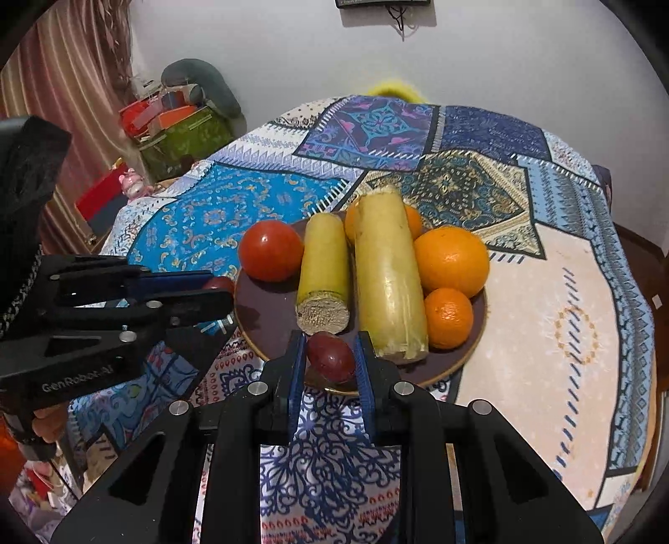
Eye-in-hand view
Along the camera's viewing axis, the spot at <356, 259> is 15.9 centimetres out.
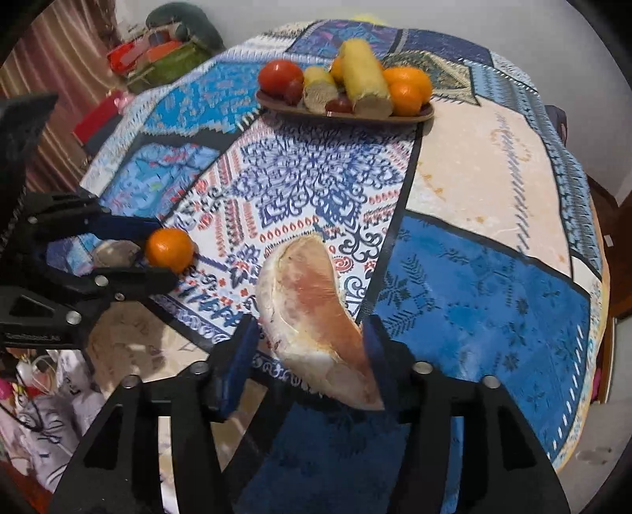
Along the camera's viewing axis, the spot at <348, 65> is 17.2 centimetres out.
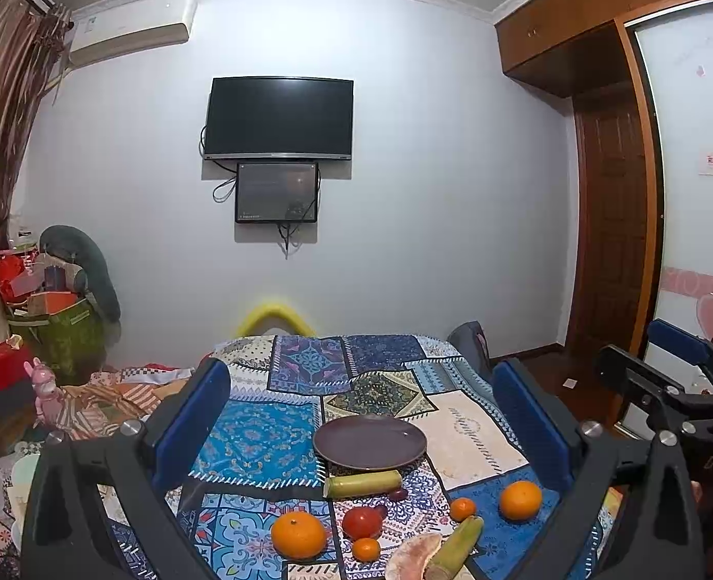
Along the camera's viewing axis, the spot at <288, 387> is 71.0 centimetres out.
